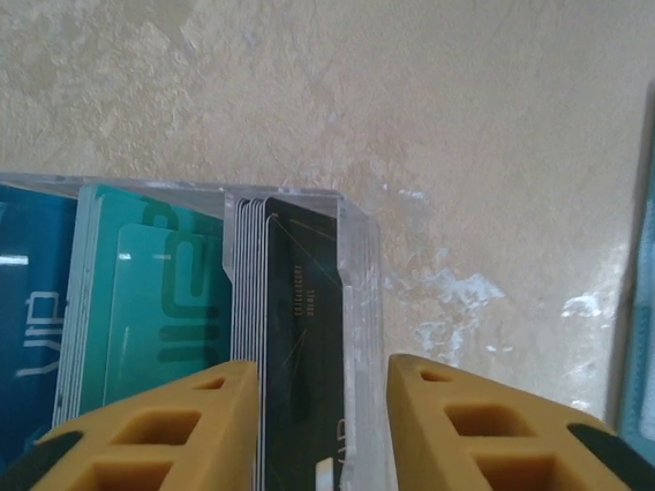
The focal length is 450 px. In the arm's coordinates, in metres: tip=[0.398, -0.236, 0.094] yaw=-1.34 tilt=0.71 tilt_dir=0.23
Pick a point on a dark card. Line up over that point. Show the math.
Dark card: pixel (302, 318)
Going straight down, the gripper lands at: (317, 363)
Error right in the picture ~ -0.004 m
Error up in the picture ~ 0.012 m
Picture right, in the arm's axes = (cos(yaw), sin(yaw)) = (cos(-1.34), sin(-1.34)) = (0.229, -0.973)
Picture up, in the arm's axes = (-sin(yaw), cos(yaw)) = (0.973, 0.229)
Move = error right * picture right + error up * picture up = -0.004 * (0.229, -0.973) + 0.012 * (0.973, 0.229) = (0.011, 0.007) m
Target = tip + move = (0.398, -0.236) + (0.011, 0.007) = (0.409, -0.229) m
Distance to move = sqrt(0.011**2 + 0.007**2) = 0.013 m
Lined up before moving (within 0.02 m)? 0.013 < 0.02, so yes
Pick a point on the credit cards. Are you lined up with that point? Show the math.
Credit cards: pixel (152, 295)
Going straight down, the gripper lands at: (317, 363)
Error right in the picture ~ -0.044 m
Error up in the picture ~ 0.018 m
Picture right, in the arm's axes = (cos(yaw), sin(yaw)) = (cos(-1.34), sin(-1.34)) = (0.229, -0.973)
Picture up, in the arm's axes = (-sin(yaw), cos(yaw)) = (0.973, 0.229)
Move = error right * picture right + error up * picture up = -0.044 * (0.229, -0.973) + 0.018 * (0.973, 0.229) = (0.007, 0.047) m
Target = tip + move = (0.398, -0.236) + (0.007, 0.047) = (0.405, -0.189) m
Distance to move = sqrt(0.007**2 + 0.047**2) = 0.048 m
Lined up (within 0.02 m)? 0.048 >= 0.02, so no
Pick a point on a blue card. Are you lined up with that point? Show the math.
Blue card: pixel (2, 330)
Going straight down, the gripper lands at: (317, 363)
Error right in the picture ~ -0.076 m
Error up in the picture ~ 0.009 m
Picture right, in the arm's axes = (cos(yaw), sin(yaw)) = (cos(-1.34), sin(-1.34)) = (0.229, -0.973)
Picture up, in the arm's axes = (-sin(yaw), cos(yaw)) = (0.973, 0.229)
Move = error right * picture right + error up * picture up = -0.076 * (0.229, -0.973) + 0.009 * (0.973, 0.229) = (-0.009, 0.076) m
Target = tip + move = (0.398, -0.236) + (-0.009, 0.076) = (0.389, -0.160) m
Distance to move = sqrt((-0.009)**2 + 0.076**2) = 0.077 m
Lined up (within 0.02 m)? 0.077 >= 0.02, so no
